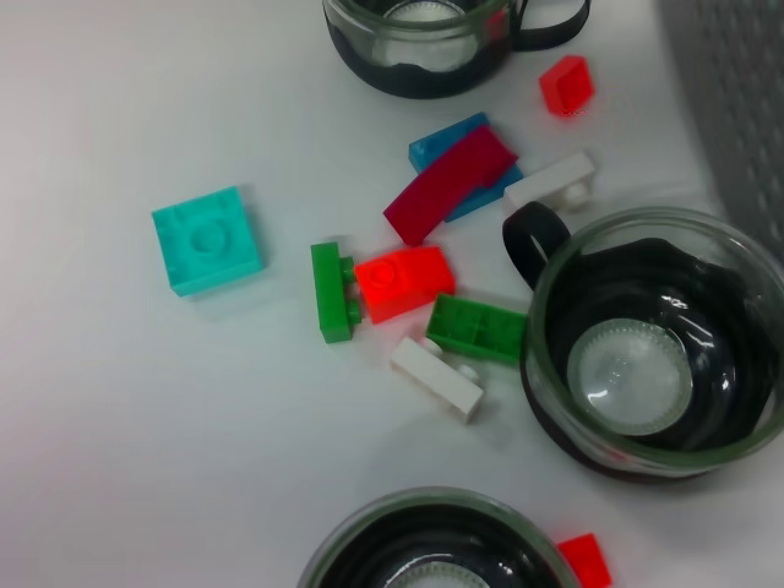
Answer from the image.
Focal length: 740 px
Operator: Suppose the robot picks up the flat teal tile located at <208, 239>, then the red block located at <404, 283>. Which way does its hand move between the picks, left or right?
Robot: right
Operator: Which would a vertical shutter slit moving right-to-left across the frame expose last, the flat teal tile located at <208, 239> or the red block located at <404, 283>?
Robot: the flat teal tile
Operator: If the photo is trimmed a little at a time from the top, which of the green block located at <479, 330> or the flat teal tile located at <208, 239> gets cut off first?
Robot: the flat teal tile
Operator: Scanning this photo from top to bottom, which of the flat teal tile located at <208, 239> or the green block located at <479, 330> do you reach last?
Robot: the green block
